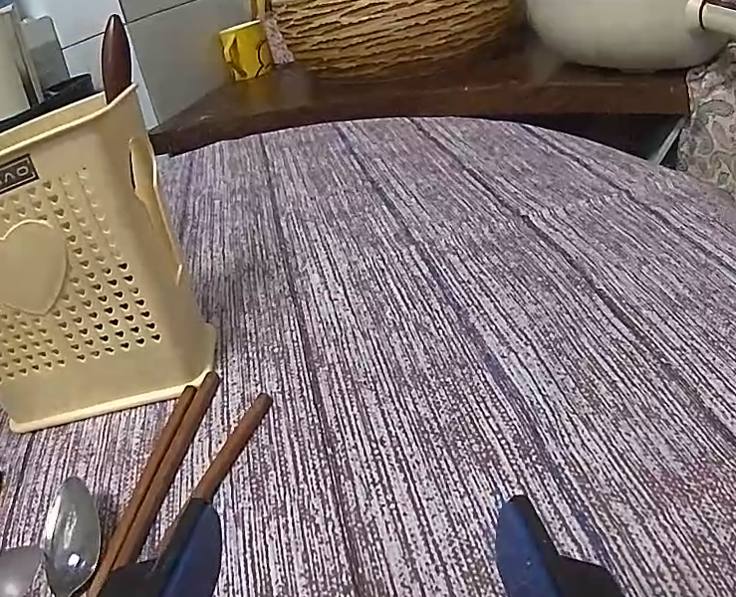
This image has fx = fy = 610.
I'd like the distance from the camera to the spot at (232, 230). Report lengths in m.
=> Around 0.473 m
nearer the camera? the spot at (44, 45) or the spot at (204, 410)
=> The spot at (204, 410)
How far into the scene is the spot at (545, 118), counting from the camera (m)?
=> Around 0.716 m
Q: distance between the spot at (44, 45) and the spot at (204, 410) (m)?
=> Around 0.903 m
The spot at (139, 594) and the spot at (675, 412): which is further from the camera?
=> The spot at (675, 412)
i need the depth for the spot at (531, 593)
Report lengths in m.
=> Around 0.093 m
